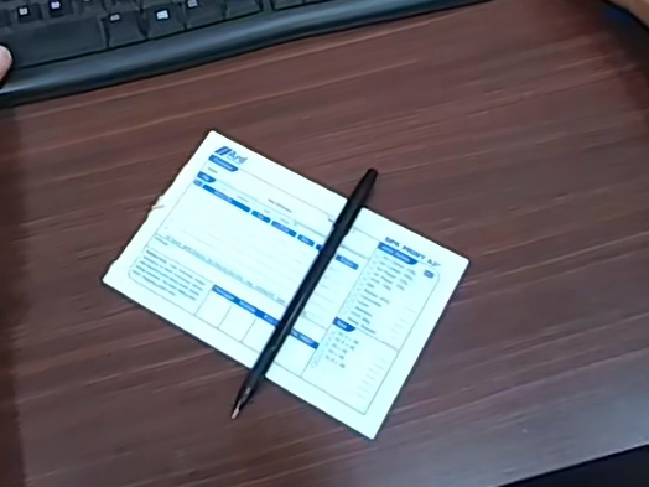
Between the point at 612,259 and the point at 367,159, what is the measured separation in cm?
14.1

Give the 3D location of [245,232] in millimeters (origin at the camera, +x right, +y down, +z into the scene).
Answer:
(-43, -6, 383)

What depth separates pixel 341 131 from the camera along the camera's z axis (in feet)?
1.33

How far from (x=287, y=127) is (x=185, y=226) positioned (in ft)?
0.27

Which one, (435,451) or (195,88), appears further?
(195,88)

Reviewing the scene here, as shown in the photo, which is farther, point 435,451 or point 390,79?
point 390,79

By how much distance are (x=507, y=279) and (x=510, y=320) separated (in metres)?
0.02

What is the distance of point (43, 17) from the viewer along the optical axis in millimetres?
418

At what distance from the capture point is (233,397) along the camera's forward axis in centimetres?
34.9

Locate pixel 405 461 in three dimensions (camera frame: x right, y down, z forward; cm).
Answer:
(3.9, 10.6, 34.2)

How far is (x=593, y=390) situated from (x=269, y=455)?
165mm

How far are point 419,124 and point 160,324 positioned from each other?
18.5 centimetres

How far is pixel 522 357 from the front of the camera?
0.36 meters

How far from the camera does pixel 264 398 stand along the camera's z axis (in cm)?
34.9

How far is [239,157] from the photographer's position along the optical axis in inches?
15.79

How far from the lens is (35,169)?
0.40 m

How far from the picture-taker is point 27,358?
354mm

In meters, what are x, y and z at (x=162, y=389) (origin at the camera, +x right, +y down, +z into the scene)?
(-0.082, 0.074, 0.353)

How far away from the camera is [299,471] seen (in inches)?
13.34

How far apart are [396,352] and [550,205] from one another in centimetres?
12.0
